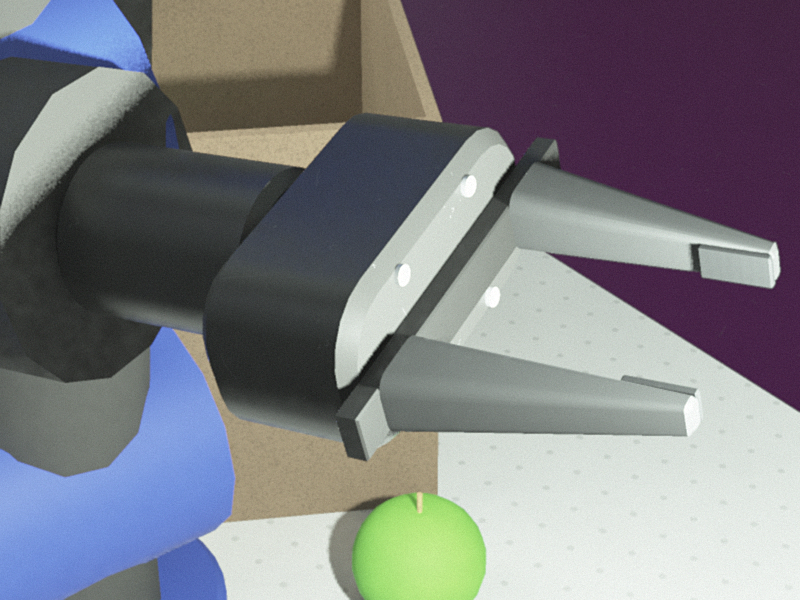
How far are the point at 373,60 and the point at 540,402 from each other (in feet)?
2.14

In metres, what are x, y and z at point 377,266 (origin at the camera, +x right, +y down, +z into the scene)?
(-0.005, -0.007, 0.404)

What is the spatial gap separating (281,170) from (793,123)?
3000 millimetres

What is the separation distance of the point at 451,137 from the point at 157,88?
9.4cm

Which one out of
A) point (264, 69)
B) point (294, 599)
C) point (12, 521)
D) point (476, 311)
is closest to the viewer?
point (476, 311)

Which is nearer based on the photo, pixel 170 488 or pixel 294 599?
pixel 170 488

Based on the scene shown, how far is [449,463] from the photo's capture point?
96.9cm

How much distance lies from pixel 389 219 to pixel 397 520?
0.44 m

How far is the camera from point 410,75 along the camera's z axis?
0.87 metres

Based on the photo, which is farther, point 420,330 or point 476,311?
point 476,311

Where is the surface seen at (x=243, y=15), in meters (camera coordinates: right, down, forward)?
(-0.090, -0.164, 1.053)

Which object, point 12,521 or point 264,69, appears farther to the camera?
point 264,69

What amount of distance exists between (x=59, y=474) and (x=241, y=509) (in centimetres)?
20.2

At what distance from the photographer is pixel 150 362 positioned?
0.77 meters

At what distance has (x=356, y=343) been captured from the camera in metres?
0.40

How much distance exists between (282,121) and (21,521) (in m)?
0.42

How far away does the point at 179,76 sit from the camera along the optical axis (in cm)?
106.9

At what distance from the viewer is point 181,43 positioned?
1057mm

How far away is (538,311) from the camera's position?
1091 millimetres

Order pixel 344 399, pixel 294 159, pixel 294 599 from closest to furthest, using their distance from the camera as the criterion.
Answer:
pixel 344 399
pixel 294 159
pixel 294 599

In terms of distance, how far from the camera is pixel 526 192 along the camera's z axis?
438 millimetres

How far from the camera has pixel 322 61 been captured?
3.531 feet

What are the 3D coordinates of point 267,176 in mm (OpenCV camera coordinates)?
(-32, -30, 440)
